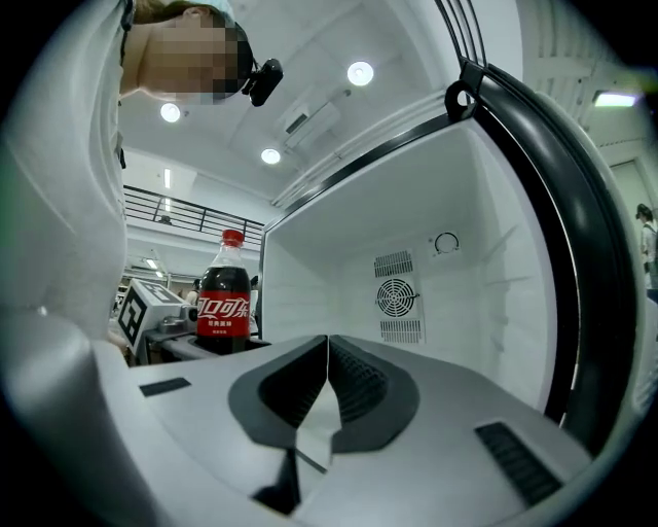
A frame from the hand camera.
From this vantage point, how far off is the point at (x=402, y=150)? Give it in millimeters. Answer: Maybe 138 millimeters.
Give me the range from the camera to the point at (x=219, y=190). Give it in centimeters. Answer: 356.9 centimeters from the camera.
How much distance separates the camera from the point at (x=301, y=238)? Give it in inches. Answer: 13.4 inches from the camera.
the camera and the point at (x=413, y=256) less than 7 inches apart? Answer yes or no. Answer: No
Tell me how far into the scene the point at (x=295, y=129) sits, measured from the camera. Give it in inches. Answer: Looks like 109.4 inches.
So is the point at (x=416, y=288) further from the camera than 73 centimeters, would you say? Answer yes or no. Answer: No
